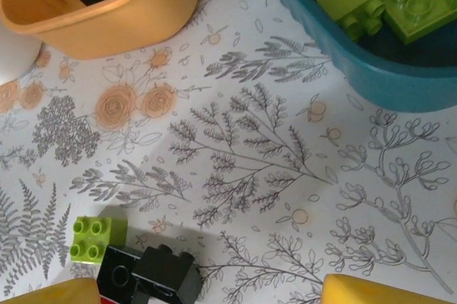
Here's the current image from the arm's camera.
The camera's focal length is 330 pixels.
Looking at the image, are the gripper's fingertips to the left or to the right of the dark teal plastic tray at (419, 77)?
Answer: left
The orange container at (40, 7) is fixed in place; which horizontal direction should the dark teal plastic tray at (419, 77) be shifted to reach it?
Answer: left
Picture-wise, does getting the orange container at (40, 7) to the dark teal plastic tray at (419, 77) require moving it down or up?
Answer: down
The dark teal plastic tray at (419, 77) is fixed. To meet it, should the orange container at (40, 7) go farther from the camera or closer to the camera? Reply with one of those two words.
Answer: closer
